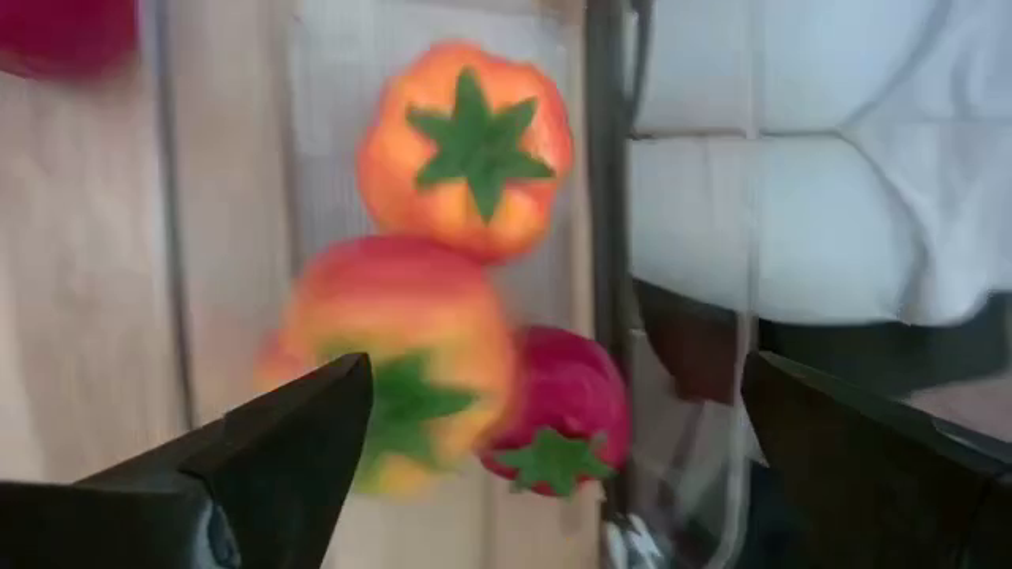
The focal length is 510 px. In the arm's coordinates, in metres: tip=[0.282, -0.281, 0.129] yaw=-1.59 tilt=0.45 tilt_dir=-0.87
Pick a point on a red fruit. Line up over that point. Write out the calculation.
Red fruit: at (560, 448)
Going straight down, the gripper lands at: (500, 349)
Error right in the picture ~ 0.029 m
Error up in the picture ~ -0.040 m
Picture right, in the arm's axes = (cos(yaw), sin(yaw)) = (cos(-1.59), sin(-1.59)) = (-0.019, -1.000)
Picture up, in the arm's axes = (-sin(yaw), cos(yaw)) = (1.000, -0.019)
Move = error right * picture right + error up * picture up = 0.029 * (-0.019, -1.000) + (-0.040) * (1.000, -0.019) = (-0.041, -0.028) m
Target = tip + move = (0.282, -0.281) + (-0.041, -0.028) = (0.241, -0.309) m
Length of the move = sqrt((-0.041)**2 + (-0.028)**2) = 0.050 m
Lined up before the move (within 0.02 m)? 0.050 >= 0.02, so no
